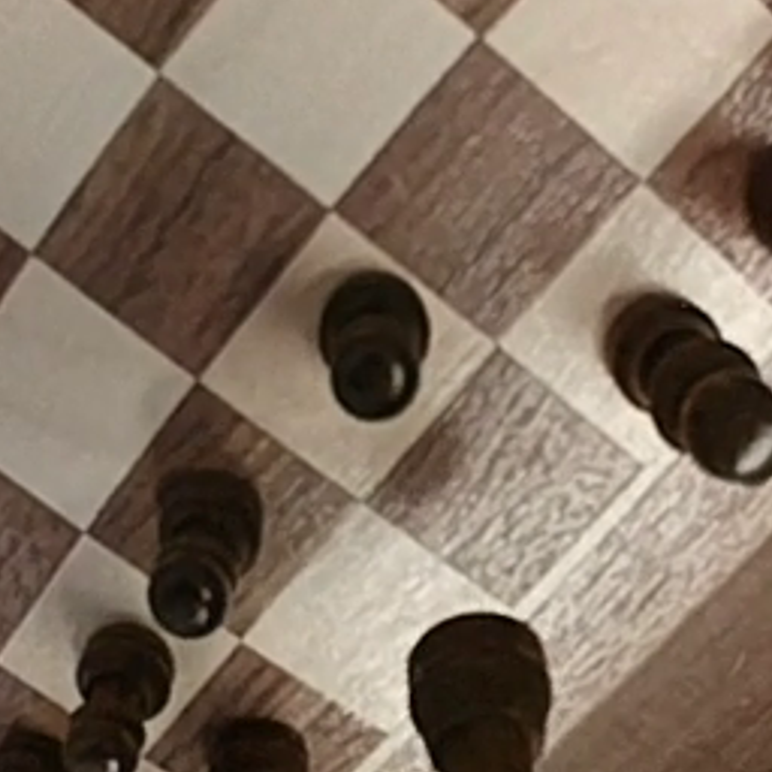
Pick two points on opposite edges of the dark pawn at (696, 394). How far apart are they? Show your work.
Physical span ≈ 1.3 cm
Edge pixels: (661, 430), (739, 351)
Apparent span = √((739 - 661)² + (430 - 351)²) = 111 px
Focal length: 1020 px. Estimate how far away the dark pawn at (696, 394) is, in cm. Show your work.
Depth = focal length × physical span / apparent span = 1020 × 1.3 / 111 = 11.9 cm
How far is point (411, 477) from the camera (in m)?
0.15
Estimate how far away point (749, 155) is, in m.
0.14
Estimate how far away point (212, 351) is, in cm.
13.7
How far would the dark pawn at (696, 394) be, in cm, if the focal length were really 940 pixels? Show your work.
Depth = focal length × physical span / apparent span = 940 × 1.3 / 111 = 11.0 cm
